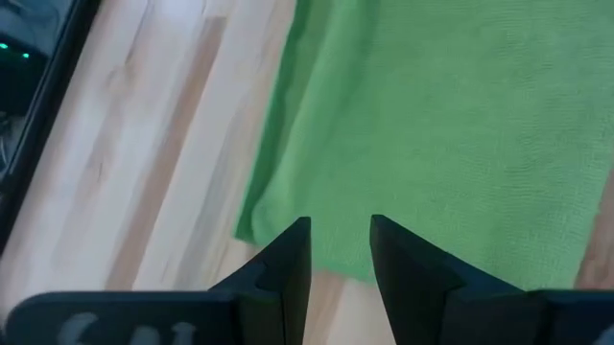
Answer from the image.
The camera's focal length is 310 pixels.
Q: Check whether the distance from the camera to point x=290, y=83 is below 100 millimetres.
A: No
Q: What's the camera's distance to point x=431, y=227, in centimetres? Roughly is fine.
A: 18 centimetres, roughly.
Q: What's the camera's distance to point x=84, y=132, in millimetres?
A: Looks like 349 millimetres.
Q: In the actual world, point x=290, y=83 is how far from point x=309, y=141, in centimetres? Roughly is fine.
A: 5 centimetres
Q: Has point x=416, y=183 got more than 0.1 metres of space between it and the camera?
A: Yes
